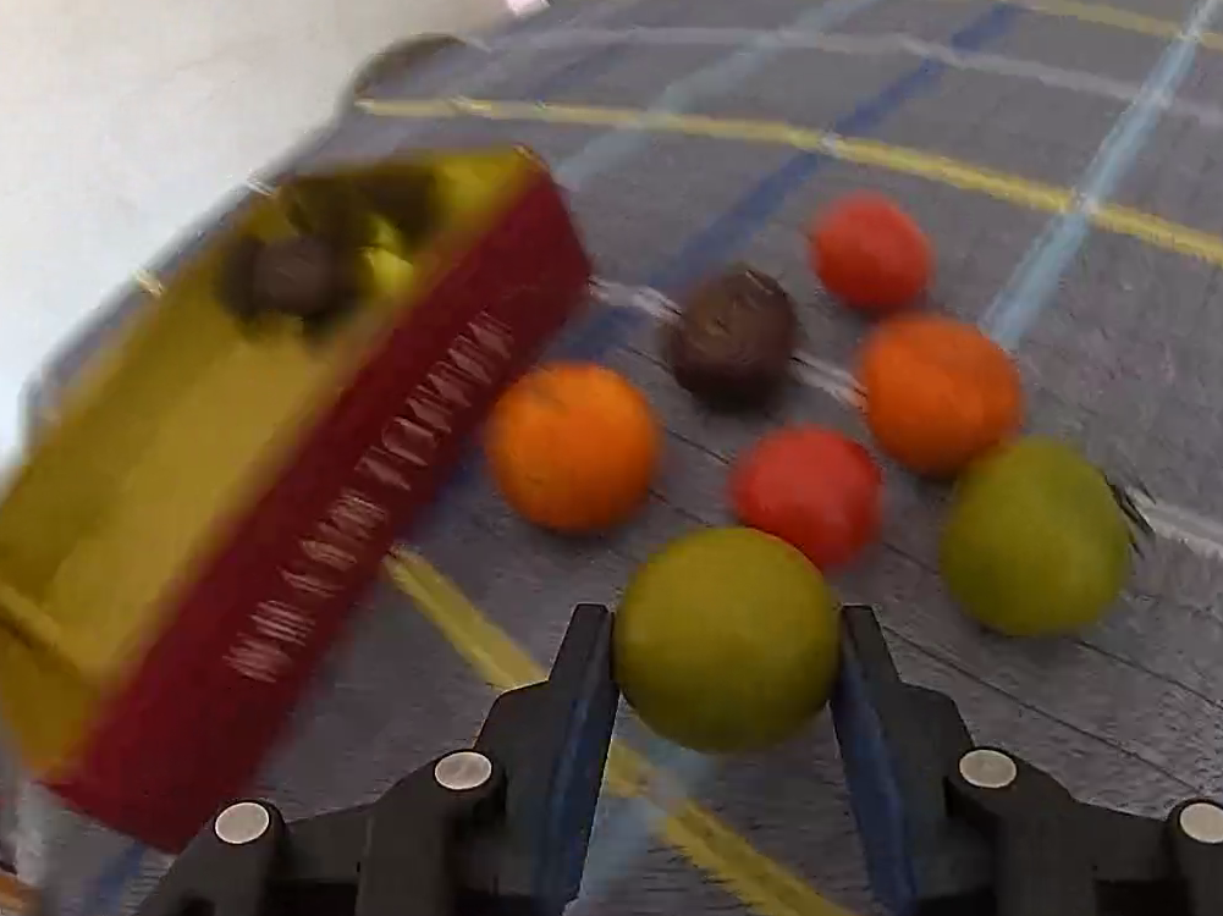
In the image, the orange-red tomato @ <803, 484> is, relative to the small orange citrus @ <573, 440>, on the right.
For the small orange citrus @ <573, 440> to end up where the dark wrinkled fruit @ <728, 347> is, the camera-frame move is 35mm right, 23mm up and 21mm forward.
